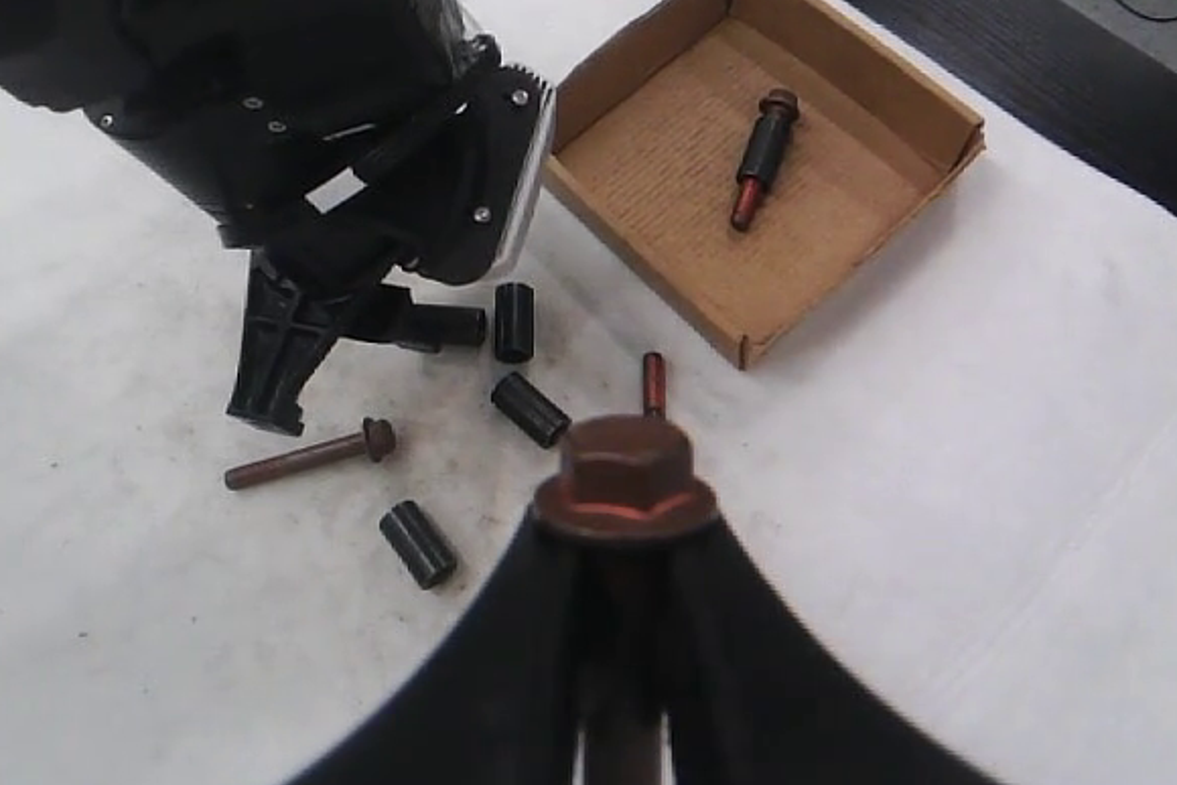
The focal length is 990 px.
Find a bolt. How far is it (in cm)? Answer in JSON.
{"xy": [624, 485], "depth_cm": 10.3}
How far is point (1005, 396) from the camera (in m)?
0.437
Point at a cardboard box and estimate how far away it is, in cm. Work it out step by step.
Location: (664, 159)
Opposite edges: (630, 265), (859, 26)
Apparent span = √((859 - 630)² + (265 - 26)²) = 331 px
Real span ≈ 15.9 cm
Distance from the camera = focal length × real span / apparent span = 990 × 15.9 / 331 = 47.6 cm
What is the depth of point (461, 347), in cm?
46.3
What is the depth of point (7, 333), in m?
0.483
